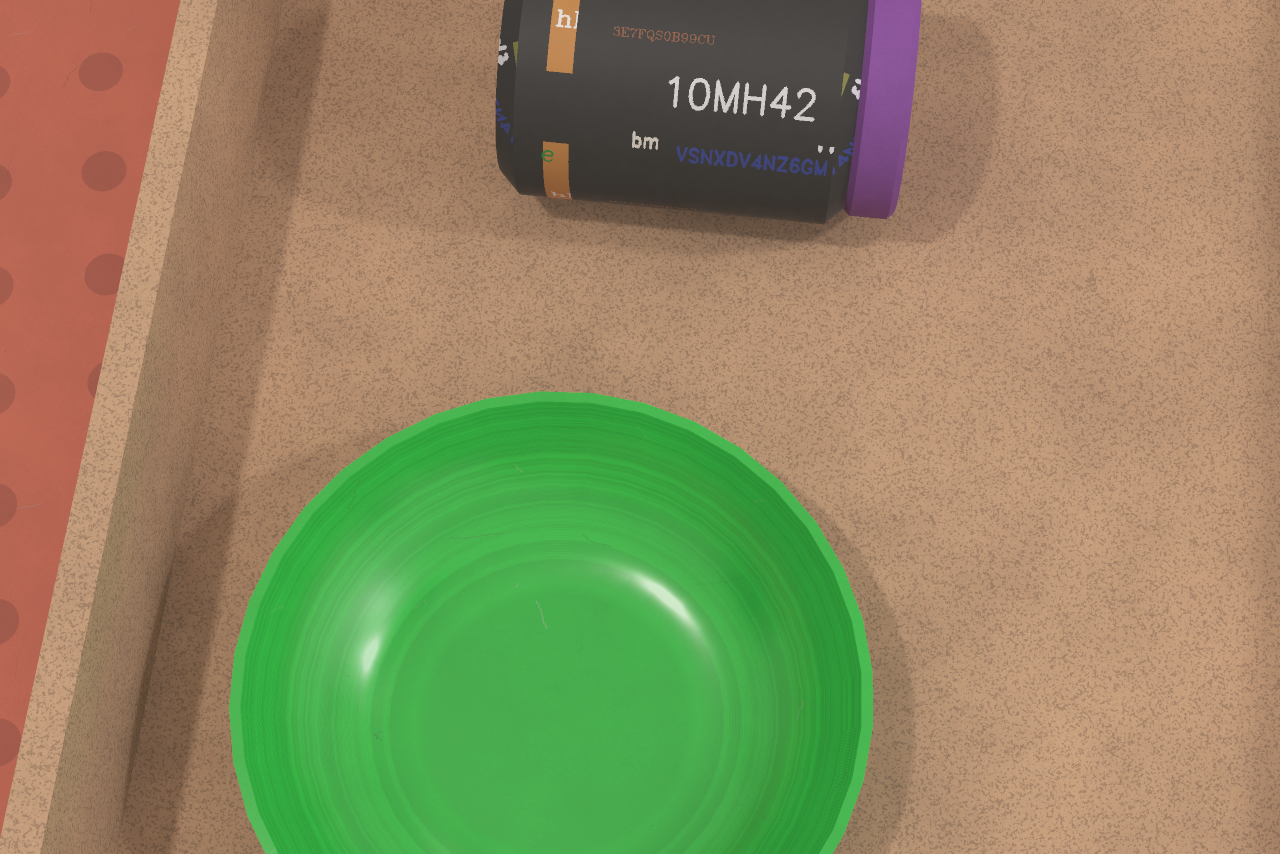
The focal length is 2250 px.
Operator: How far away does the bowl @ x=552, y=647 sit from the point where this was shot?
[A] 98.8 centimetres
[B] 64.0 centimetres
Robot: [B] 64.0 centimetres
Operator: Determine the distance from point x=230, y=263 to the bowl @ x=552, y=647.
[A] 15.8 centimetres
[B] 6.7 centimetres
[C] 24.3 centimetres
[D] 10.2 centimetres
Robot: [A] 15.8 centimetres
Operator: how far point x=476, y=619 from the jar @ x=709, y=104
[A] 49.9 centimetres
[B] 88.1 centimetres
[C] 16.0 centimetres
[D] 28.3 centimetres
Robot: [C] 16.0 centimetres
Operator: Say the depth of the jar @ x=709, y=104.
[A] 62.7 centimetres
[B] 128.1 centimetres
[C] 89.6 centimetres
Robot: [A] 62.7 centimetres
